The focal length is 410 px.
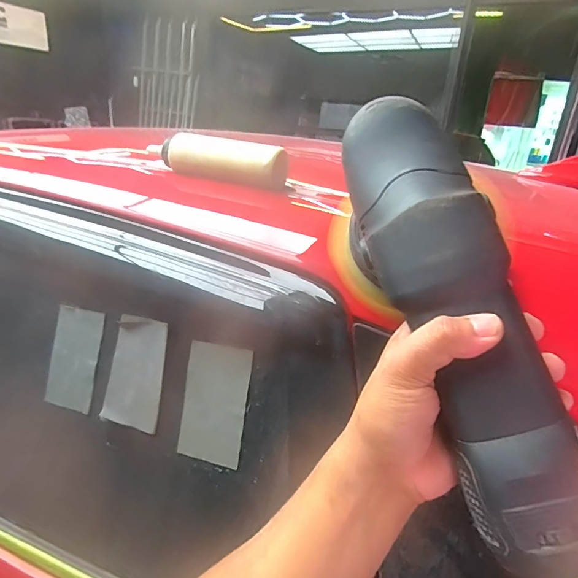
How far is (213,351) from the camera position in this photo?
0.42 m

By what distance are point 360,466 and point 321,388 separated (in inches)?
5.26

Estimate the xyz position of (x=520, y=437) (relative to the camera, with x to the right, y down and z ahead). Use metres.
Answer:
(0.118, 0.076, 0.210)

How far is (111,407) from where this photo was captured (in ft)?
1.49

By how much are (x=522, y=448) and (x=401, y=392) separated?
0.06 meters

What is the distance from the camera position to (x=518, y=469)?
20.4 cm

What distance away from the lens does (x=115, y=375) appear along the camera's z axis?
18.08 inches

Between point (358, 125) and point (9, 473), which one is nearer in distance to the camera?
point (358, 125)

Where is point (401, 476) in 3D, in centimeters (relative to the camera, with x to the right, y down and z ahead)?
(6.7, 11.2, 24.5)

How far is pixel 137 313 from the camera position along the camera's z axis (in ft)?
1.49

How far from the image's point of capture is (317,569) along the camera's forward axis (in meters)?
0.24

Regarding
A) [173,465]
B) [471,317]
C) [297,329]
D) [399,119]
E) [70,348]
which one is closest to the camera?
[471,317]

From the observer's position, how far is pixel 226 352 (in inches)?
16.41

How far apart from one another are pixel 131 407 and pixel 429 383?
34.4 centimetres

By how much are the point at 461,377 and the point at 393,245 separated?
0.08 meters

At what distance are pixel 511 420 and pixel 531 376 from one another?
2.6cm

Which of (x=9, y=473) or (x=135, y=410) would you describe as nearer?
(x=135, y=410)

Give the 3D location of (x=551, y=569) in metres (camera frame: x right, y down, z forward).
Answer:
(0.123, 0.132, 0.193)

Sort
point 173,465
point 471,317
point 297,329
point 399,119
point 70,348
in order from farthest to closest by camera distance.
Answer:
point 70,348
point 173,465
point 297,329
point 399,119
point 471,317

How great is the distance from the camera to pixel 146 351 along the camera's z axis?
1.471 feet

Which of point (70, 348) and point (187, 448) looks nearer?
point (187, 448)

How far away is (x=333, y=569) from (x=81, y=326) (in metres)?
0.38

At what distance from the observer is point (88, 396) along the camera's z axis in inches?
18.77
